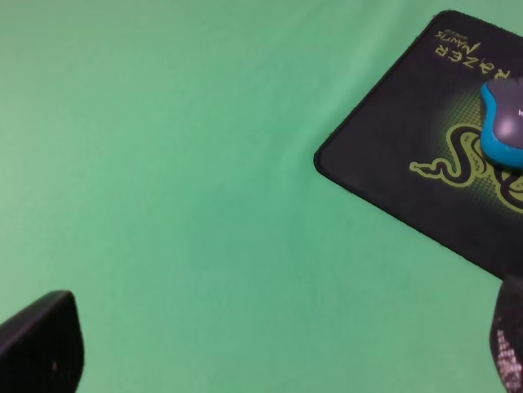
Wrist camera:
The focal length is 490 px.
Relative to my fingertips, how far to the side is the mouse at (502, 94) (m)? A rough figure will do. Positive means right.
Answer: +0.20
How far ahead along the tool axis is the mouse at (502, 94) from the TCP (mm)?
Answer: 316
